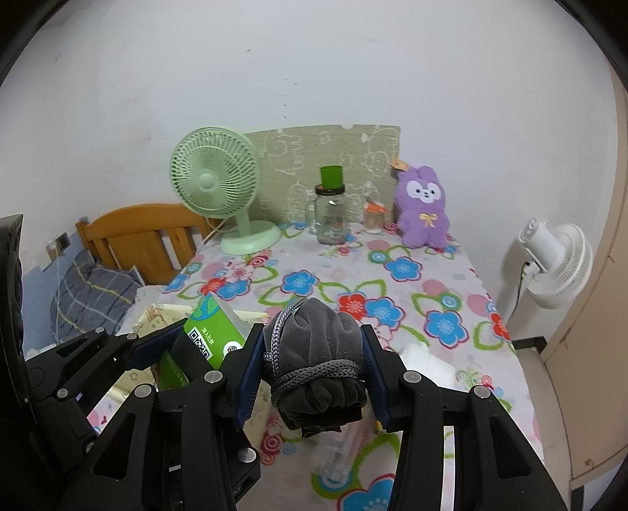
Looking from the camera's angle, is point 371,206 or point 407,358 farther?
point 371,206

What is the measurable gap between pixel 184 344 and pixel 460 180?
0.73m

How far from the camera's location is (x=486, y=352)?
0.947ft

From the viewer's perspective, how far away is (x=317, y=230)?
58.2 cm

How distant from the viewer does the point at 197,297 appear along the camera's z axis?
466 mm

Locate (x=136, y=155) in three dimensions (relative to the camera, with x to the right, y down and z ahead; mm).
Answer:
(-636, -414, 631)

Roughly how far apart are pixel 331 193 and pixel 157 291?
1.899 feet

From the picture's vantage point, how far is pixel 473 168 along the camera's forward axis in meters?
0.53

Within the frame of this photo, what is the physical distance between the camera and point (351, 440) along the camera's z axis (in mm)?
213

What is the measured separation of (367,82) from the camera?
0.46 m

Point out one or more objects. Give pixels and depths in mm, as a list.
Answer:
- grey drawstring pouch [318, 354]: 93 mm

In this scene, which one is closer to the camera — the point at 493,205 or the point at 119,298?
the point at 493,205

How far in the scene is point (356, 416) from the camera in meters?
0.08

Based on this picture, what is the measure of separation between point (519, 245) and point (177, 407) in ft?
3.19

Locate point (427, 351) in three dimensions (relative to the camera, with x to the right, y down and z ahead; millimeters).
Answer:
(148, 106, 274)

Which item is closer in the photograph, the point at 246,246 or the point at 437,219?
the point at 437,219

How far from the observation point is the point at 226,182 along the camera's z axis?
446mm

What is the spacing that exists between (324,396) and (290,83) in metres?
0.67
